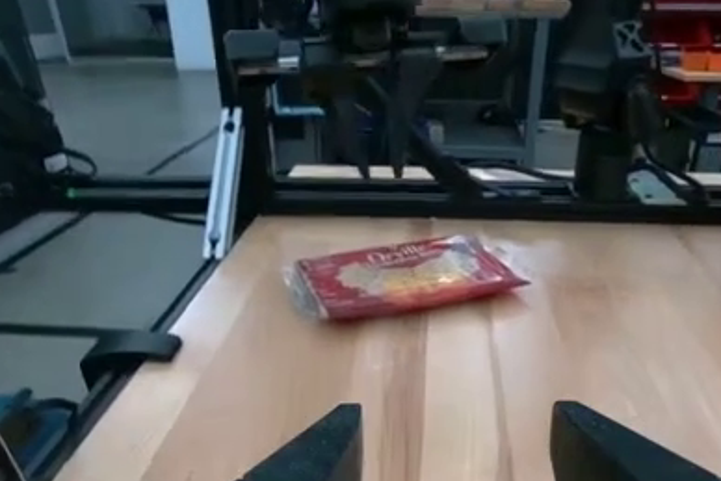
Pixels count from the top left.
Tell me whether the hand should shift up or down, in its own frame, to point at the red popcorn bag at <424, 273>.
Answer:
down
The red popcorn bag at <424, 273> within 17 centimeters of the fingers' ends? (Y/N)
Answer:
N
